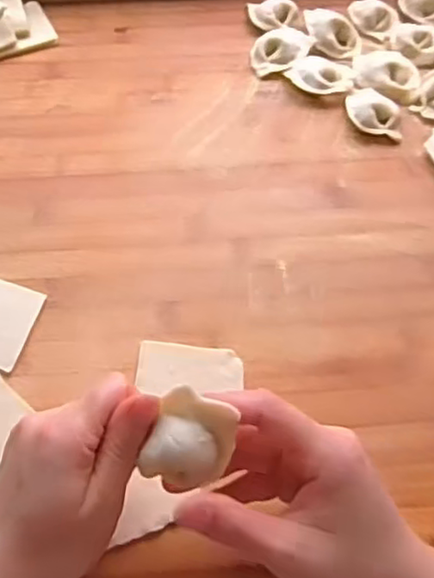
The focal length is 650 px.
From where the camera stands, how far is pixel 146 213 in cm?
43.6

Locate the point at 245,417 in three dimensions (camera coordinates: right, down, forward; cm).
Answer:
(1.1, 5.5, 29.2)

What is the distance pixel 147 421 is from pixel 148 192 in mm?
201

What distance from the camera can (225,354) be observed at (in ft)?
1.280

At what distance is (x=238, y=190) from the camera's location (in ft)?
1.486

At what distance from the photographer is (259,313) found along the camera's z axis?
1.348 ft

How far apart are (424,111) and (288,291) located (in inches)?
8.12

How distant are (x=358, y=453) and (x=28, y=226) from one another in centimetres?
25.4

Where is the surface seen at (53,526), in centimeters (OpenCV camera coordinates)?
(-7.0, 9.9, 27.1)

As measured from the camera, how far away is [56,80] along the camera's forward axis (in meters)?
0.503

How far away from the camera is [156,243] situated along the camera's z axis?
42.5cm

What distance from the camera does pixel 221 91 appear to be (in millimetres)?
513

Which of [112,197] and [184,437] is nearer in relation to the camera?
[184,437]

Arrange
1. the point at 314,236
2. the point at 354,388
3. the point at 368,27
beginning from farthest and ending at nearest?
the point at 368,27 > the point at 314,236 > the point at 354,388

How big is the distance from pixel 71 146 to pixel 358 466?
29.9 centimetres

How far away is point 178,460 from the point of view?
0.945 feet

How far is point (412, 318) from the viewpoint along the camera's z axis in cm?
41.6

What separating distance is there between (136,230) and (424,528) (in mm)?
238

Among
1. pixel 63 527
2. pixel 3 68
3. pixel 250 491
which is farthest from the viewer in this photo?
pixel 3 68

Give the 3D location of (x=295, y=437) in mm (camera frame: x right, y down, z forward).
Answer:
(32, 63, 290)

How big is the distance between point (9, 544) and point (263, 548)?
10.6 cm

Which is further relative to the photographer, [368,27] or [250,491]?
[368,27]

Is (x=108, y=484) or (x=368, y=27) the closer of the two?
(x=108, y=484)
